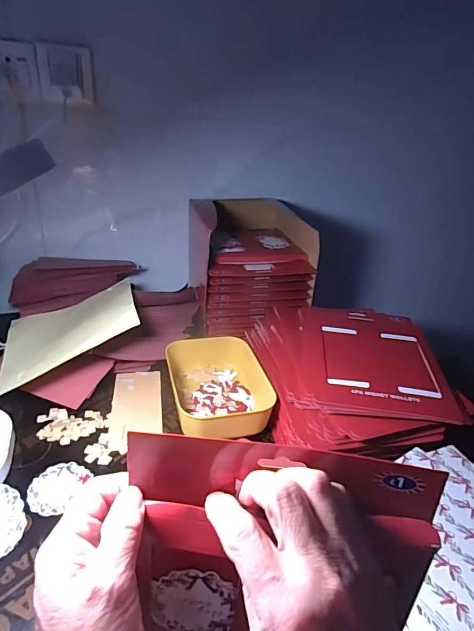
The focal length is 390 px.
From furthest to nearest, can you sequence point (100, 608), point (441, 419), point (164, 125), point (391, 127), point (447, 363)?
point (447, 363)
point (391, 127)
point (164, 125)
point (441, 419)
point (100, 608)

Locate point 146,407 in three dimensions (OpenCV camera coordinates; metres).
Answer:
(-0.137, 0.138, 0.592)

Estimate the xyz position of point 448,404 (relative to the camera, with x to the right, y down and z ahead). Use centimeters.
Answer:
(28.4, 12.0, 52.9)

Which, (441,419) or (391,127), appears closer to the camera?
(441,419)

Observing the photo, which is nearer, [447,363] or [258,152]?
[258,152]

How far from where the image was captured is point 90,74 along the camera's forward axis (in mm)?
701

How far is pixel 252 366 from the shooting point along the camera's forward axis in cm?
69.0

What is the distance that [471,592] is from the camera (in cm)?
35.2

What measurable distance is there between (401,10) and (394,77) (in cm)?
14.2

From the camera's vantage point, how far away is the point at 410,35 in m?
0.995

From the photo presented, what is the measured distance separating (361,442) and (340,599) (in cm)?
32.9

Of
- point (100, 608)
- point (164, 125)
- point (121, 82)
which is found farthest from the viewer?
point (164, 125)

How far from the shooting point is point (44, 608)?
0.199 m

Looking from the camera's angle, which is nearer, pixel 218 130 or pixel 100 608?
pixel 100 608

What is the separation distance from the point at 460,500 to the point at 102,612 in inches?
15.78

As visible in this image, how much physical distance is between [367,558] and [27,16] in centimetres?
85.9

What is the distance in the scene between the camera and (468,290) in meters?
1.470

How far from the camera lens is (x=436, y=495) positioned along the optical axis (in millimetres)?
237

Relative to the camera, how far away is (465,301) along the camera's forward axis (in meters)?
1.492

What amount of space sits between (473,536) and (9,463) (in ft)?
1.713

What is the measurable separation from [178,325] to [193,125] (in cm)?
44.6

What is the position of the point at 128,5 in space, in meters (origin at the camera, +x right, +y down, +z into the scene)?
(-0.187, -0.535, 0.679)

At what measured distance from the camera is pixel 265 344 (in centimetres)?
66.0
